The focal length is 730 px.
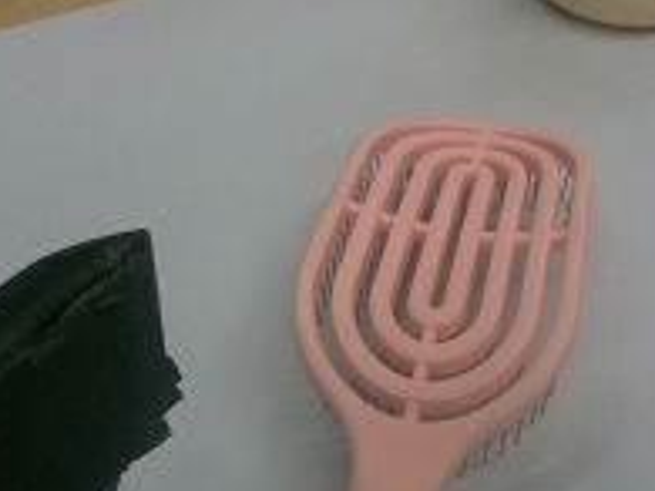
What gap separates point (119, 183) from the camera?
28.8 cm

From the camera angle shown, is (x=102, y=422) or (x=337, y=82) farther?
(x=337, y=82)

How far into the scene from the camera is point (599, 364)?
200mm

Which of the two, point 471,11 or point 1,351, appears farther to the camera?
point 471,11

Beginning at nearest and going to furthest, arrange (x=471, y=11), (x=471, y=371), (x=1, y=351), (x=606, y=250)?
(x=1, y=351) → (x=471, y=371) → (x=606, y=250) → (x=471, y=11)

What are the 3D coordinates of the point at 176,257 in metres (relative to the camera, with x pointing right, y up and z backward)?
(-0.049, -0.004, -0.257)

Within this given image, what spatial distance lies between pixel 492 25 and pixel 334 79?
79 millimetres

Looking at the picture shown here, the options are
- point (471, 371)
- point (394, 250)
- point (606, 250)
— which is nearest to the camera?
point (471, 371)

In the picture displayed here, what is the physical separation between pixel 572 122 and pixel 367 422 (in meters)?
0.159

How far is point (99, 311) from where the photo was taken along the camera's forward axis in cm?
8.1

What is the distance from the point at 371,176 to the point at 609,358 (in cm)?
8.8

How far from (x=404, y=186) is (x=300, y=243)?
0.158 feet

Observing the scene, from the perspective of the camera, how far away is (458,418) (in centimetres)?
16.8

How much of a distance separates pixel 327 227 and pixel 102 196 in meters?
0.118

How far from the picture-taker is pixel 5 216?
0.284 m

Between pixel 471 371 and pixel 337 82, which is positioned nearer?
pixel 471 371

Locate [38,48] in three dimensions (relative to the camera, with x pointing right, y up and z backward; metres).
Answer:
(-0.131, 0.091, -0.362)

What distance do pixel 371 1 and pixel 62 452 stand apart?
314 millimetres

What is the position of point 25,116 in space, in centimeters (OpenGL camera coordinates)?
(-12.3, 5.4, -32.7)

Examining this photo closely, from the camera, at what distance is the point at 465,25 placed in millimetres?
330

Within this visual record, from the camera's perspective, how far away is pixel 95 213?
27.8 cm

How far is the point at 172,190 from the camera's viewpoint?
28.1cm

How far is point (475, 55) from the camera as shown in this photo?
1.024ft
